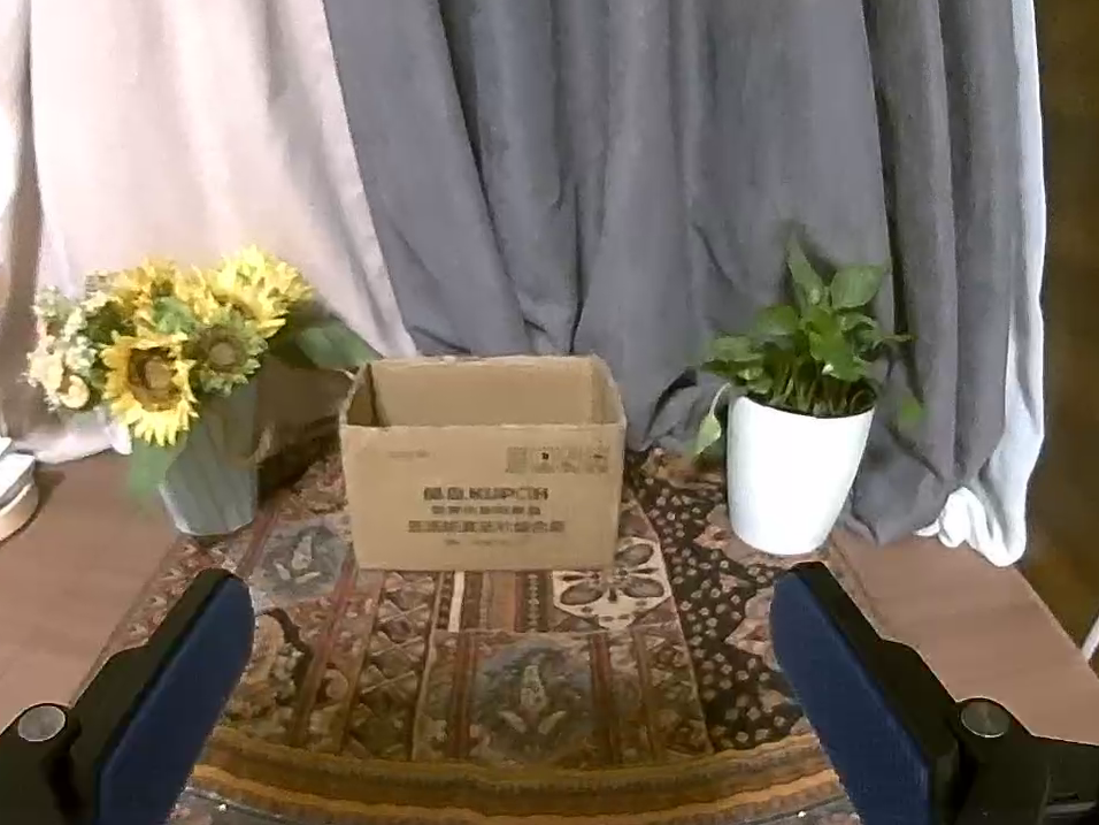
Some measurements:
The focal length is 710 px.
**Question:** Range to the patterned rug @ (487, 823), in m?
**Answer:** 0.373 meters.

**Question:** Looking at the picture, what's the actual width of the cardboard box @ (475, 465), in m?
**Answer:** 0.226 meters.

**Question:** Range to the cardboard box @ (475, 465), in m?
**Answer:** 0.564 meters.

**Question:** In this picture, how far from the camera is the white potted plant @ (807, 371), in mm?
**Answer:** 599 millimeters.

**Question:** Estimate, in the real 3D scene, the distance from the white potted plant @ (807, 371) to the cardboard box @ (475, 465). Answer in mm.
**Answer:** 307 millimeters.

